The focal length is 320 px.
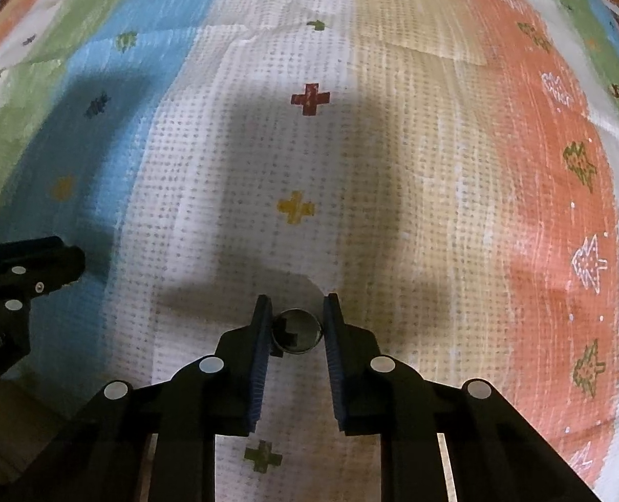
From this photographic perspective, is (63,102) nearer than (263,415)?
No

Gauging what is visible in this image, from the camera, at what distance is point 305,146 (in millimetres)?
144

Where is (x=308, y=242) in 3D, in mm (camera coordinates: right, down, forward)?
(0, -4, 135)

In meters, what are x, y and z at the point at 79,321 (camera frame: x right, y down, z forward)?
(-0.117, 0.038, 0.127)

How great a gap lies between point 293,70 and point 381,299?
0.128 metres

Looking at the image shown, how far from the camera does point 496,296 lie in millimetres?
134

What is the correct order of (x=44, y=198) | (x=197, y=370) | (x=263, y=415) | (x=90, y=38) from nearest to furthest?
1. (x=197, y=370)
2. (x=263, y=415)
3. (x=44, y=198)
4. (x=90, y=38)

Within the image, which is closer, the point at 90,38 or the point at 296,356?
the point at 296,356

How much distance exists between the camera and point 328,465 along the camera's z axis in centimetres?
11.4

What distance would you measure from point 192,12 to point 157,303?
201 mm

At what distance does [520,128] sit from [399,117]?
0.085 m

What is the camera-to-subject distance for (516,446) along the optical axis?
49 millimetres

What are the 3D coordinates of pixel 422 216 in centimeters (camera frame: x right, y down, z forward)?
(5.2, -1.5, 13.9)

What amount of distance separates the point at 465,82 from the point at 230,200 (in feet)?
0.510

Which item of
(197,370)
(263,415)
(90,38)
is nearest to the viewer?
(197,370)

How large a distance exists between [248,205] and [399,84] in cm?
10.7

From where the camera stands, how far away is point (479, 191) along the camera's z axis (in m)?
0.143

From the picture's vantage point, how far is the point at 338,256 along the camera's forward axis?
0.439 feet

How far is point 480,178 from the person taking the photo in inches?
5.67

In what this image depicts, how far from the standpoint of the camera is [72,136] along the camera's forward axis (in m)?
0.150

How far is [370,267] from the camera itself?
0.133 metres

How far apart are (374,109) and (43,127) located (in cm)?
22.4
